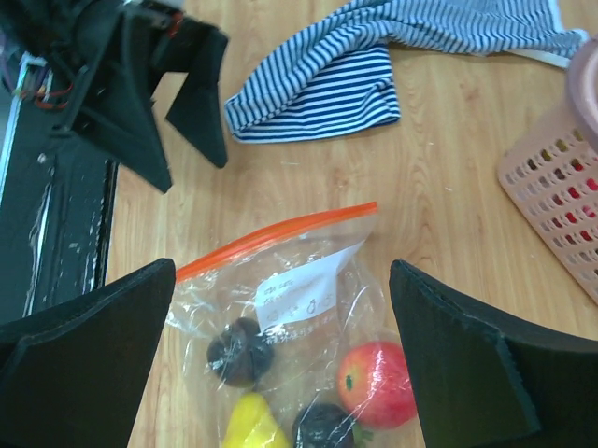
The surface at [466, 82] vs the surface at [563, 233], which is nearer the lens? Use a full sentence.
Between the surface at [466, 82] and the surface at [563, 233], the lens is nearest to the surface at [563, 233].
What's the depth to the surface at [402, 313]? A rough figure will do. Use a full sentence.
From the lens, the surface at [402, 313] is about 5 inches away.
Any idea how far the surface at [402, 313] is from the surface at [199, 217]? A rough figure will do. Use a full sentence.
As the crow flies, the surface at [402, 313] to the surface at [199, 217] is 13 inches.
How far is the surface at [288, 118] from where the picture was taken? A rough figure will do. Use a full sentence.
Looking through the camera, the surface at [288, 118] is about 18 inches away.
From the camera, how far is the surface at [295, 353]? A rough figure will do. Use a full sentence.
From the lens, the surface at [295, 353] is about 16 inches away.
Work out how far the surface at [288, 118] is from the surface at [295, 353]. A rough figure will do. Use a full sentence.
From the surface at [288, 118] to the surface at [295, 353] it is 11 inches.
